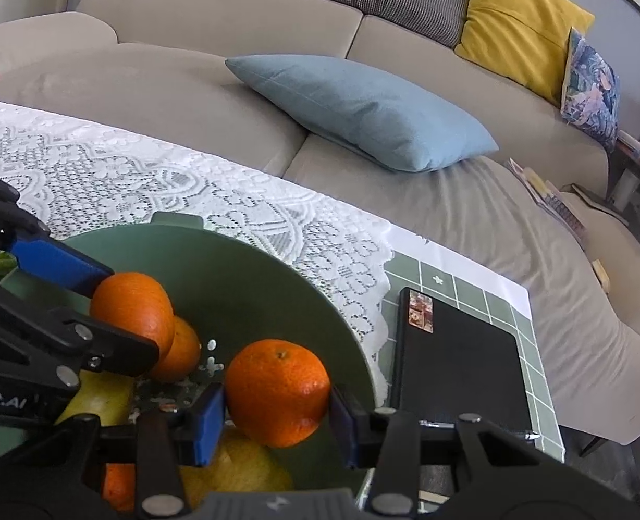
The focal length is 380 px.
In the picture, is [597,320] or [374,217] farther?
[597,320]

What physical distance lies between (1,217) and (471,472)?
173 millimetres

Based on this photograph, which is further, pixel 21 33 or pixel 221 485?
pixel 21 33

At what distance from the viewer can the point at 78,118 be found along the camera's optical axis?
0.49 meters

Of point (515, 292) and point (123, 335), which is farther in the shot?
point (515, 292)

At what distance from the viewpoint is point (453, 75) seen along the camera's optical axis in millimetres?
1049

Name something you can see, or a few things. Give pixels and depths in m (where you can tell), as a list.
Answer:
- green colander bowl [274, 283]: 0.227 m
- pen [436, 424]
- small loose orange [183, 348]

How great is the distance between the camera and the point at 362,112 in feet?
1.94

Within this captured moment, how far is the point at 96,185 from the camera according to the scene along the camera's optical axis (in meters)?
0.36

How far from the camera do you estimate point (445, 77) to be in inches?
41.45

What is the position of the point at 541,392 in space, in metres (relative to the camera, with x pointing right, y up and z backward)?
(0.251, -0.138, -0.366)

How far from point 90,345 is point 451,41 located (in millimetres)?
1275

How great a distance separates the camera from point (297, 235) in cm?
40.8

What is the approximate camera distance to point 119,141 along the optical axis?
0.45 meters

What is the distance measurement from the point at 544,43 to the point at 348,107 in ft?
3.03

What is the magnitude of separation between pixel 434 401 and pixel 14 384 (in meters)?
0.28

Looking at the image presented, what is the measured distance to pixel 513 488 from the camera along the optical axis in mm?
53

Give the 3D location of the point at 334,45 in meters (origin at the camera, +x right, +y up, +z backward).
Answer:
(0.057, 0.644, -1.046)
